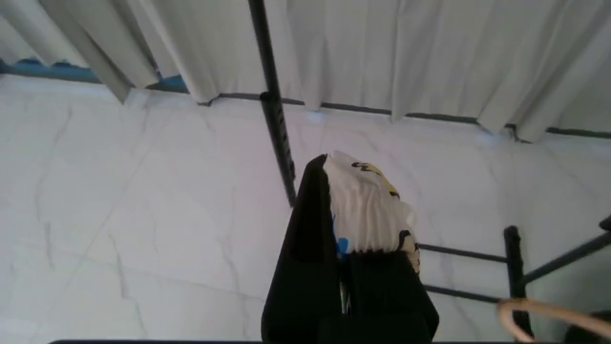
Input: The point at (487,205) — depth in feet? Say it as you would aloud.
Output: Four feet
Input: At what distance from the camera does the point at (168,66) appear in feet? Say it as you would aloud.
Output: Five feet
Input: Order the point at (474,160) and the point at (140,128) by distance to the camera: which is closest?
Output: The point at (474,160)
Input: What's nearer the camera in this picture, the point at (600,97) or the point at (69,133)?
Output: The point at (600,97)
